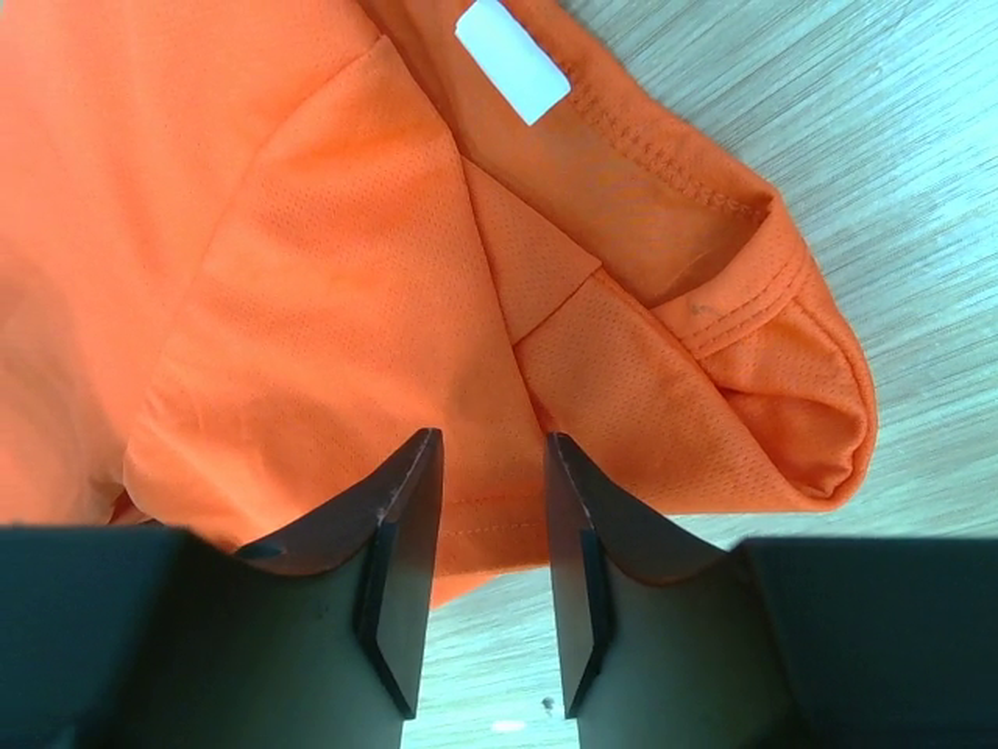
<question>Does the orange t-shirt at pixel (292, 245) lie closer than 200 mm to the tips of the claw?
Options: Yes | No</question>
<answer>Yes</answer>
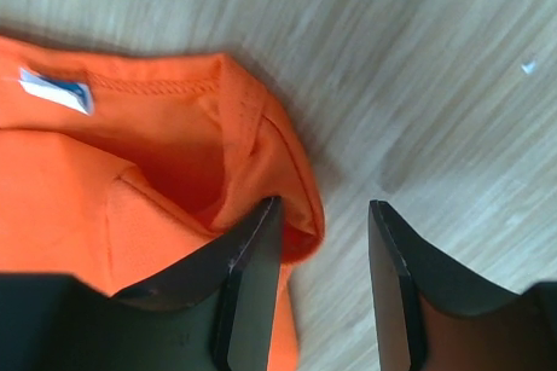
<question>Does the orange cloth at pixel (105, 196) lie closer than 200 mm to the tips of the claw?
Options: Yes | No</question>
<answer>Yes</answer>
